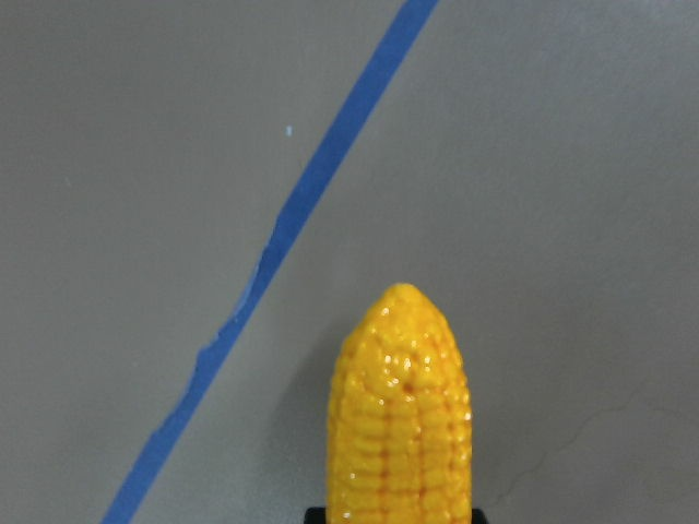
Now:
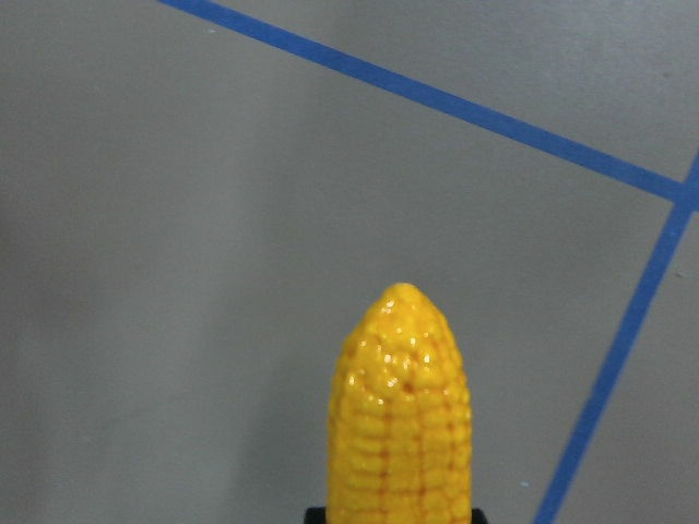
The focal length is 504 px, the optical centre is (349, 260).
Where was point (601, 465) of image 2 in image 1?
[432, 129]
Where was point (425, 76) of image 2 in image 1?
out of view
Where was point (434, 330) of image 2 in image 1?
moved
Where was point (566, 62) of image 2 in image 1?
out of view
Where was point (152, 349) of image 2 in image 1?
out of view
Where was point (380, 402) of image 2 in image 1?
moved
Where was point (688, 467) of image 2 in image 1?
[559, 146]
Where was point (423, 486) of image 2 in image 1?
moved
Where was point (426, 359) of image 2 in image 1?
moved
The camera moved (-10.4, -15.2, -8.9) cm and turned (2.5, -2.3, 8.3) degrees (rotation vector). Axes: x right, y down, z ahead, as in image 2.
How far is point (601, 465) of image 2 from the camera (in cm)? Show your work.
Same point in image 1: (432, 129)
Lens distortion: small
With the camera's turn undone = (432, 129) rotated by (-2.5, 2.3, -8.3) degrees = (434, 139)
Parallax in y = 139 - 465 = -326 px
Pixels from centre = 139 - 260 = -121 px
Depth = (focal length * move down - pixels from centre * move ahead) / parallax = (504 * (-15.2) - (-121) * (-8.9)) / (-326) = (-7660.8 - 1076.9) / (-326) = -8737.7 / (-326) = 26.8 cm
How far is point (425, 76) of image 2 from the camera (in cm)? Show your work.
Same point in image 1: out of view, so can't triangulate
Depth ≈ 26.4 cm
